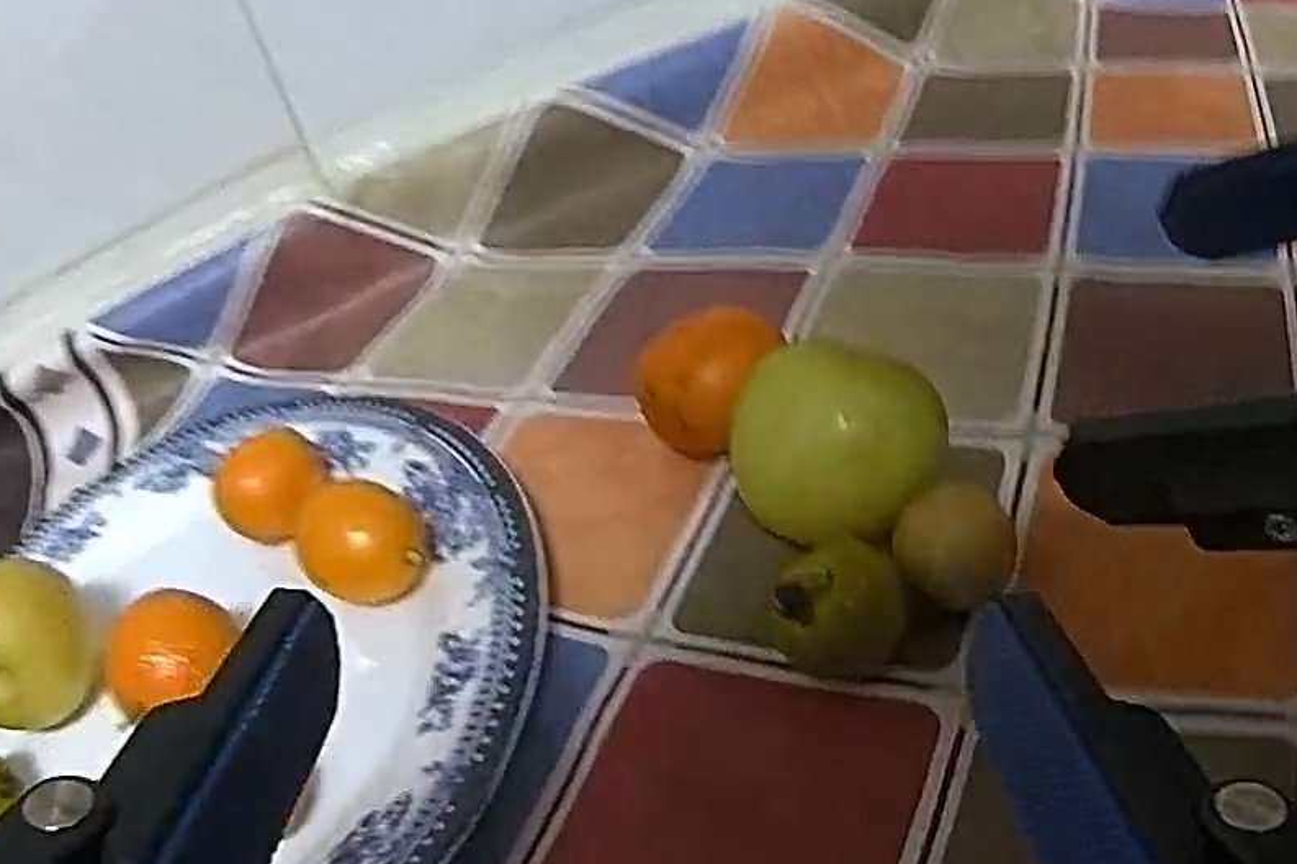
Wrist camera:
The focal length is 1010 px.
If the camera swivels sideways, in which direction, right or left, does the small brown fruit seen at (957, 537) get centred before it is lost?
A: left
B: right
B
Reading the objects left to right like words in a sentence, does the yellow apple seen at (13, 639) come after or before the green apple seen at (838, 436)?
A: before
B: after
A
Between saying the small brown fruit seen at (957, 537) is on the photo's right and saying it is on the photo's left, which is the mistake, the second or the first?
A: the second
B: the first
A
